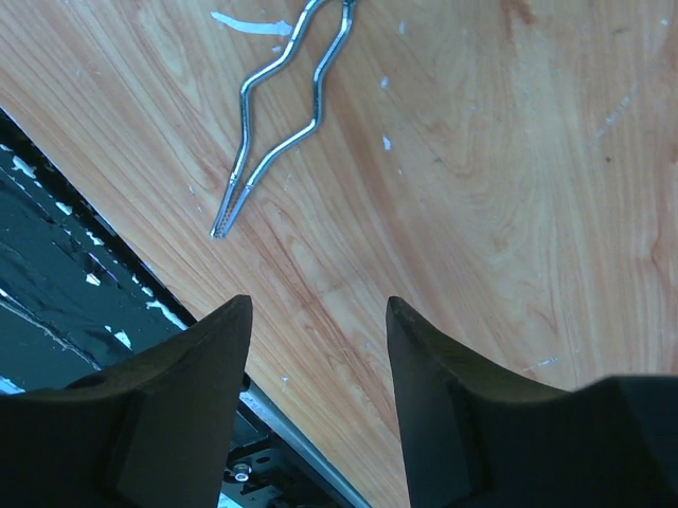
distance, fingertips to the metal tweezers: 3.1 inches
